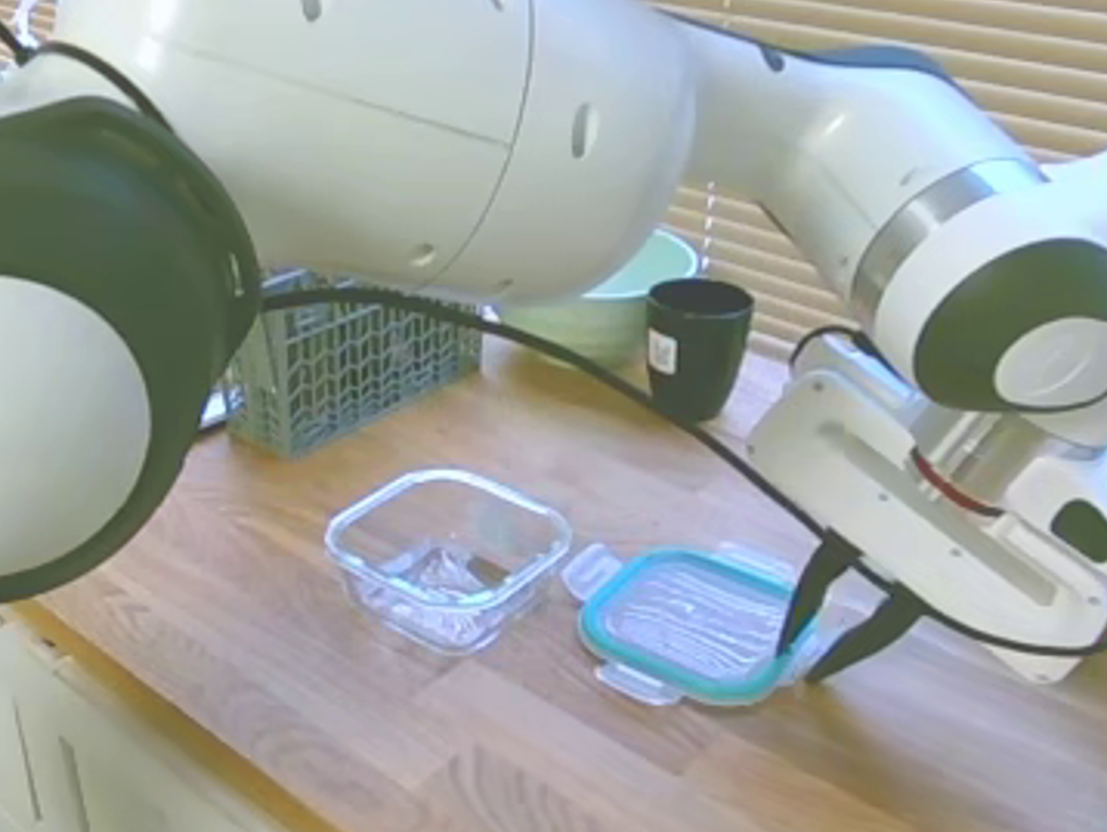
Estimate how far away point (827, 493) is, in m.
0.636
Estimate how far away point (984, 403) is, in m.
0.474
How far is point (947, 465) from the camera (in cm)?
56.3
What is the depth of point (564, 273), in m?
0.357
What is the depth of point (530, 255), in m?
0.345
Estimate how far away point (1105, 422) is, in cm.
52.8
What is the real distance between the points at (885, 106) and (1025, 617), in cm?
26.0
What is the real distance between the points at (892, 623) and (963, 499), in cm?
9.7
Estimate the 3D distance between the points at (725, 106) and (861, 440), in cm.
21.4
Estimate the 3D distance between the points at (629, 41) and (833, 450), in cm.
34.5
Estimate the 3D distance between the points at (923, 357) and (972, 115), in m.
0.108
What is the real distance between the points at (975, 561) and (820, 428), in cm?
10.0
